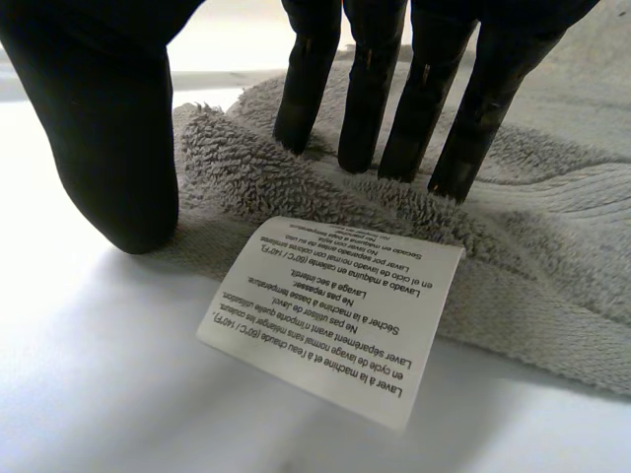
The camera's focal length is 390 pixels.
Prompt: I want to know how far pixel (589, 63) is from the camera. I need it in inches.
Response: 24.1 inches

